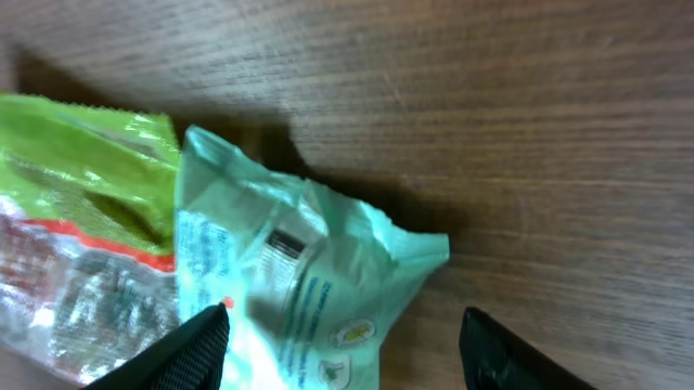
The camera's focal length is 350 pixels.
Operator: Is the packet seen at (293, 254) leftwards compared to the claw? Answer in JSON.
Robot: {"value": true}
